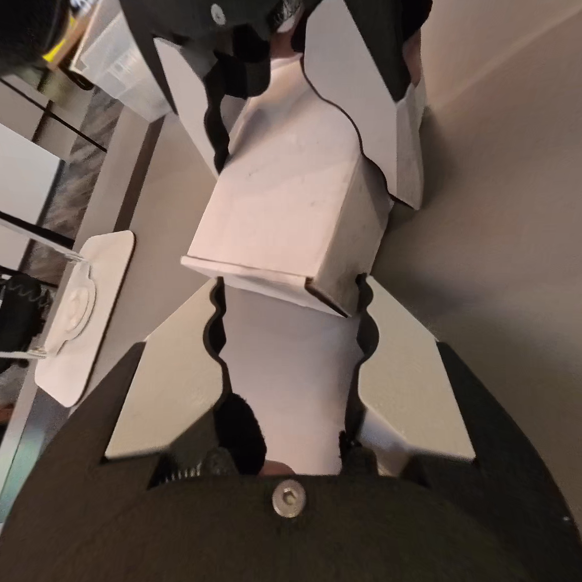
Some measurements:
> Guess how far point (x=3, y=407) is from the lens. Use inches. Format: JSON
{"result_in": 75.7}
> Guess how far point (x=225, y=394) is from the lens. Use inches. Format: JSON
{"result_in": 2.8}
> Guess how far point (x=46, y=7) is from the lens. Use inches. Format: JSON
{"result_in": 2.4}
> Guess how far point (x=521, y=392) is from the lens. Use inches. Format: JSON
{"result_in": 4.6}
> Guess how far point (x=264, y=285) is from the lens. Use inches. Format: JSON
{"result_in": 6.1}
> Guess how far point (x=120, y=169) is from the lens. Use inches. Format: JSON
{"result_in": 18.3}
> Please report the distance between the lens and point (x=348, y=264). Use inches. Format: JSON
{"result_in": 5.6}
